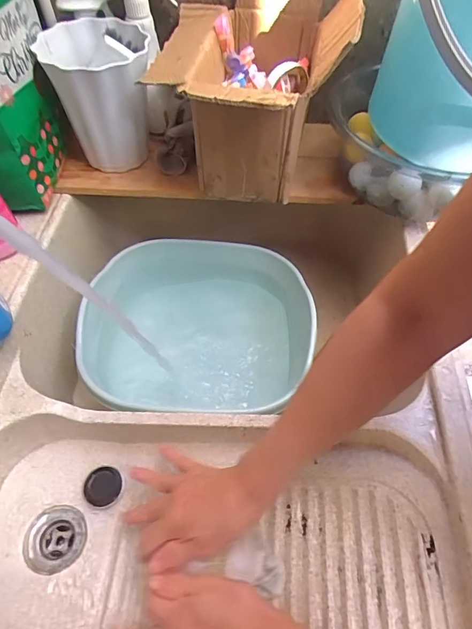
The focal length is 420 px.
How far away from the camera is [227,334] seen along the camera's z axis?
0.682 metres

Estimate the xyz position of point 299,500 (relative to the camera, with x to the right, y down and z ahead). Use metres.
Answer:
(0.065, 0.191, 0.432)

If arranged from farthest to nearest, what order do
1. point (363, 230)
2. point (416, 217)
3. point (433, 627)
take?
point (363, 230) → point (416, 217) → point (433, 627)

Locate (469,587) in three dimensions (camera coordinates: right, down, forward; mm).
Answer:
(199, 233, 359)

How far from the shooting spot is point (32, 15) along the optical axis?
0.537m

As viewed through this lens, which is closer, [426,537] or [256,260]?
[426,537]

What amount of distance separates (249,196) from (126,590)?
485mm

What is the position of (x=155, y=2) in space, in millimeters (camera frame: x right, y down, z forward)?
(-116, -452, 608)

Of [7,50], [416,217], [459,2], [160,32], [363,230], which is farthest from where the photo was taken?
[363,230]

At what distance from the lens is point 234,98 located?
0.413 metres

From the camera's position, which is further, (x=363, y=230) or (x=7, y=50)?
(x=363, y=230)

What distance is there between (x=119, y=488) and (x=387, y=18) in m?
0.706

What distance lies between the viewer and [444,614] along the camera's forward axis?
35.2 centimetres

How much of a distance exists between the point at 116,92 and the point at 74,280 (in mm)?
289

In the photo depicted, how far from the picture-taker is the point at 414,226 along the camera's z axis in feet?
1.905

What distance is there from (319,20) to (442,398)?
1.741 ft

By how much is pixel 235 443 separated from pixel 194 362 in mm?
188

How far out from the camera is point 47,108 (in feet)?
1.860

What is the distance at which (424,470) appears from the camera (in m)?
0.423

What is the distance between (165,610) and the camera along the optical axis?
0.355 metres

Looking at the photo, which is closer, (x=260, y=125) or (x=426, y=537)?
(x=426, y=537)

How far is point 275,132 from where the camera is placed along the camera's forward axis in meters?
0.488

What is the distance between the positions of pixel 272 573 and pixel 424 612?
0.131 metres
